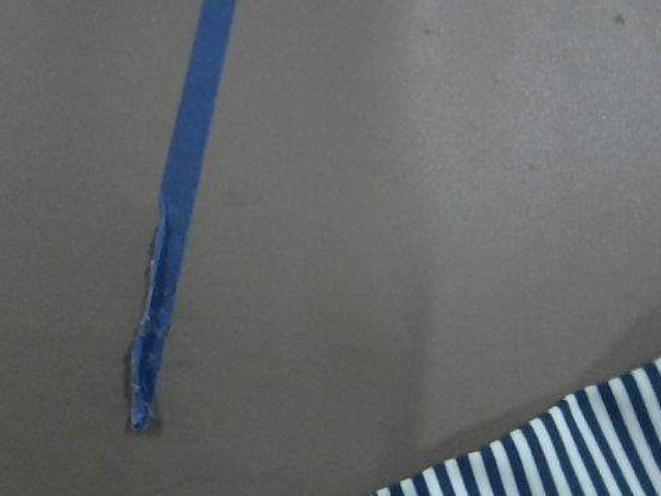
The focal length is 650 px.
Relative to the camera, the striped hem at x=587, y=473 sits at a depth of 17.1cm.
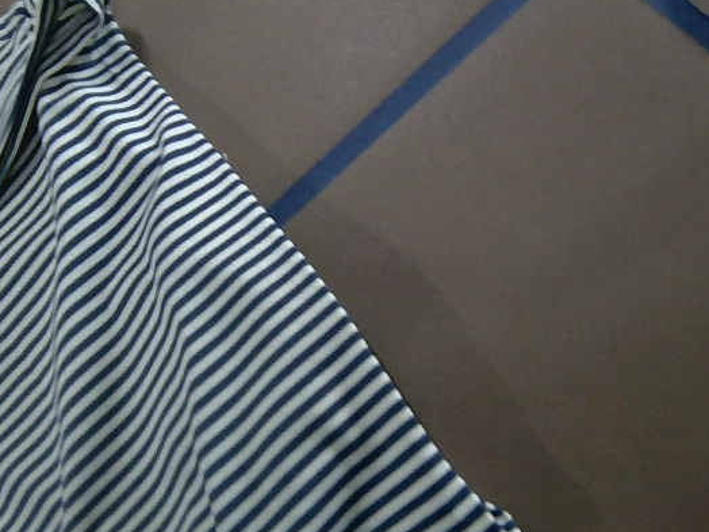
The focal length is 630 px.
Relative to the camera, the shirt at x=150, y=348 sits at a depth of 22.8cm.
